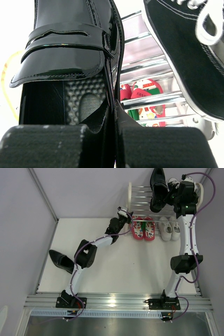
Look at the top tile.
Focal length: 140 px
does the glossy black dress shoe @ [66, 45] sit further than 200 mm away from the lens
no
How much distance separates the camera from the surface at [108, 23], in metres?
Its depth is about 0.143 m.
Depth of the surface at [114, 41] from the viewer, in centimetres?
Close to 14.5 cm.
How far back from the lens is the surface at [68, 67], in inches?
Somewhere near 3.7 in.
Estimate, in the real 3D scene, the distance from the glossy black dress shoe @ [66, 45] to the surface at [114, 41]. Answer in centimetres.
Estimated: 5.7 cm.
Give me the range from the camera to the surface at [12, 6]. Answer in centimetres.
It's roughly 28.9 cm from the lens.
